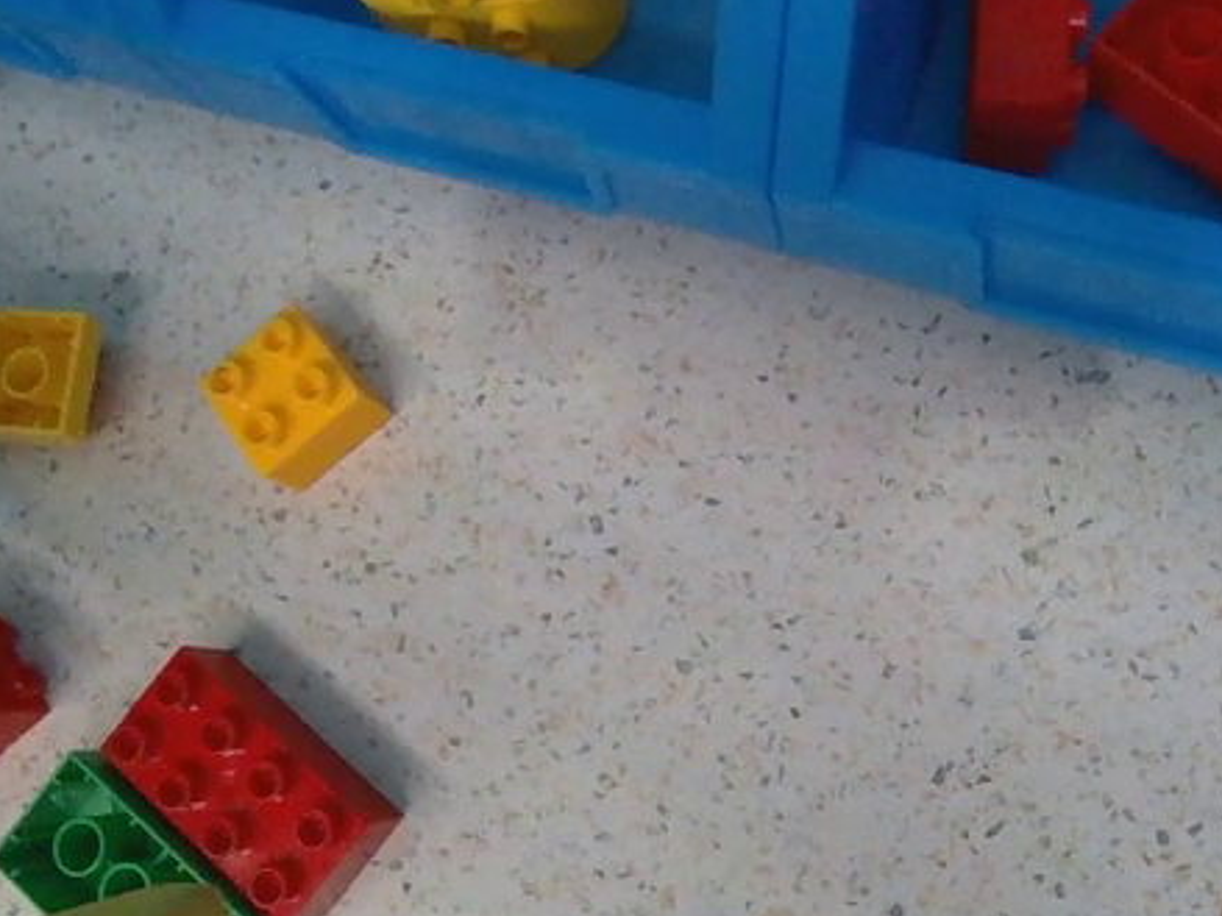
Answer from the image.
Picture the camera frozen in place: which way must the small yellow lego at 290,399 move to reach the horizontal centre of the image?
Right.
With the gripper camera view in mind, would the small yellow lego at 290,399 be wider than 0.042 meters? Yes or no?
No.
